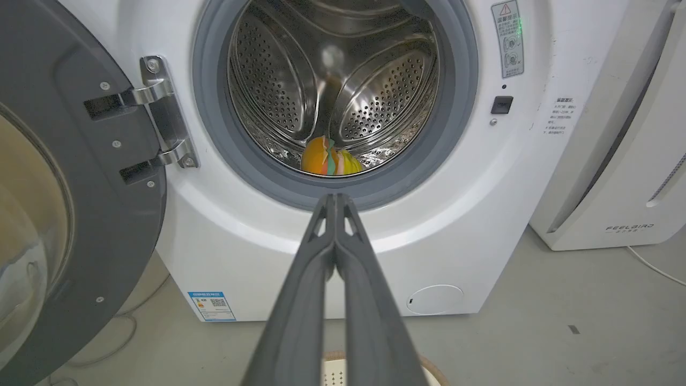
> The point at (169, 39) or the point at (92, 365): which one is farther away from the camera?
The point at (92, 365)
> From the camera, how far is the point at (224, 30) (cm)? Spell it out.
Twenty-eight centimetres
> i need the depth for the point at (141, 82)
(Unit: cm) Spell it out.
Thirty centimetres
